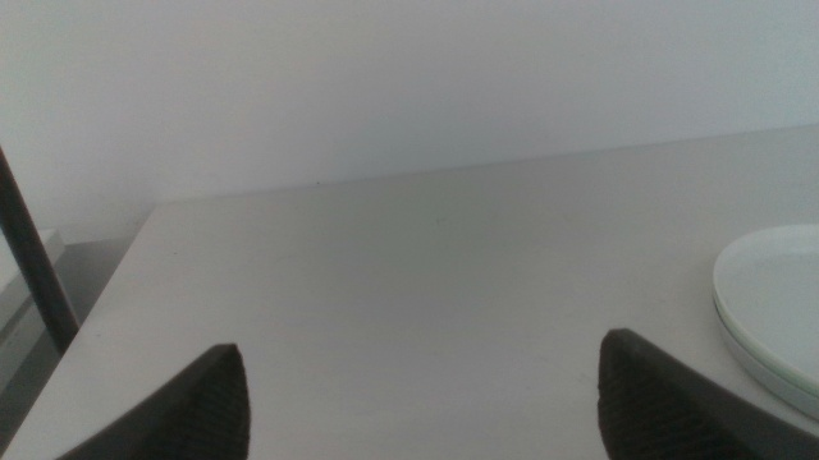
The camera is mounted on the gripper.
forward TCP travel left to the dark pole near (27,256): 26.1 cm
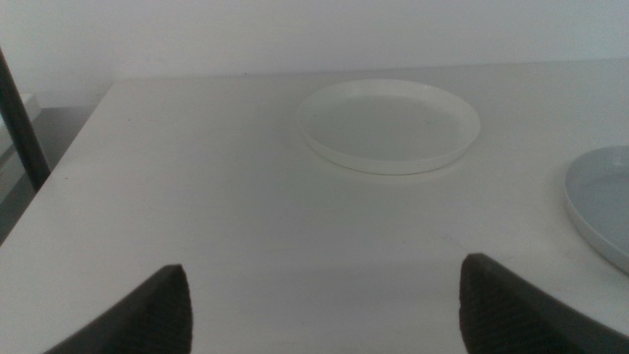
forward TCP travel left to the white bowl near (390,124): 37.0 cm
